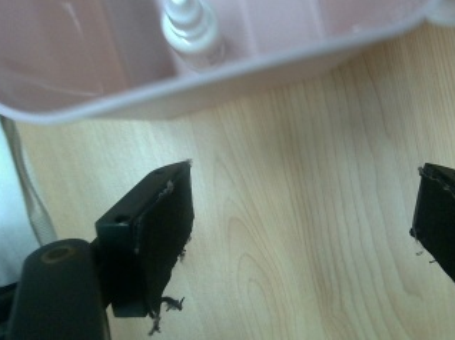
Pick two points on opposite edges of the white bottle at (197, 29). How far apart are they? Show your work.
Physical span: about 2.7 cm
Opposite edges: (166, 38), (216, 24)
Span in pixels = sqrt((216 - 166)^2 + (38 - 24)^2) = 52 px
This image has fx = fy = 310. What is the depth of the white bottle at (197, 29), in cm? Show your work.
Depth = focal length * physical span / span in pixels = 310 * 2.7 / 52 = 16.1 cm
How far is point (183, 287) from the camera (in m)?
0.235
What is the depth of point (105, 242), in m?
0.064
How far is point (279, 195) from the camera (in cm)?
23.3
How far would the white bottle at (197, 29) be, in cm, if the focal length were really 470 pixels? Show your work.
Depth = focal length * physical span / span in pixels = 470 * 2.7 / 52 = 24.4 cm
